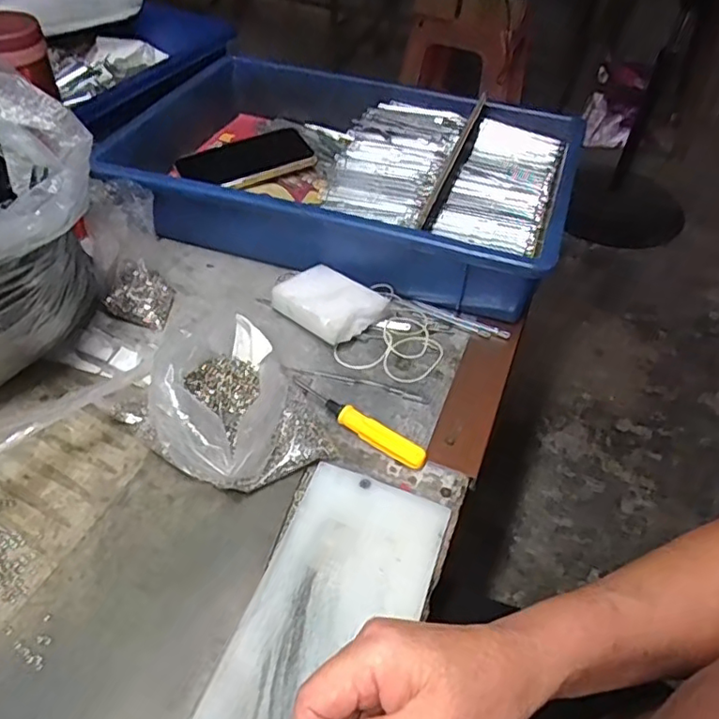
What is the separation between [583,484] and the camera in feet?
3.713

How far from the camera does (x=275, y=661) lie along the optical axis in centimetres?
32.4

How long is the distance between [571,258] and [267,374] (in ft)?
4.428

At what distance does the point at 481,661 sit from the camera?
0.253m

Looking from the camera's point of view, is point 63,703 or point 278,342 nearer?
point 63,703

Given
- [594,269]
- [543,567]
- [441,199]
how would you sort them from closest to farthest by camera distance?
1. [441,199]
2. [543,567]
3. [594,269]

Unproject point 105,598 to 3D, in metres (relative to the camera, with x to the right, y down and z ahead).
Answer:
(-0.146, 0.138, 0.350)

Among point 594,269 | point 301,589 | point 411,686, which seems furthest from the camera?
point 594,269

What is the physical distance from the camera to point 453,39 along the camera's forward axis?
5.049 feet

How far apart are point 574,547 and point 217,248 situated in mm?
818

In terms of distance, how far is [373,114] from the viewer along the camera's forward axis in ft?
2.172

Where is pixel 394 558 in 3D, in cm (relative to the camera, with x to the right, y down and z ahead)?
(2.1, 12.0, 36.6)

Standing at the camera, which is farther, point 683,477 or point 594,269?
point 594,269

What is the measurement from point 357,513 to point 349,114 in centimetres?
49.0

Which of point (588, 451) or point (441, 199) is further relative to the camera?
point (588, 451)

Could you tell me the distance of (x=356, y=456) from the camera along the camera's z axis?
427 millimetres

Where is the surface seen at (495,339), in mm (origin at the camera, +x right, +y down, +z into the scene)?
(114, -17, 508)

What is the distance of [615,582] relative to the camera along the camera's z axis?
301 mm

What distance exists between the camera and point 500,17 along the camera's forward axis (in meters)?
1.438

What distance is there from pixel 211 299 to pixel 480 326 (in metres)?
0.232

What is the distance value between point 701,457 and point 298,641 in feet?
3.507

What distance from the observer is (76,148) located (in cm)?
38.6

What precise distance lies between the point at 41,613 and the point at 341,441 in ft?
0.683
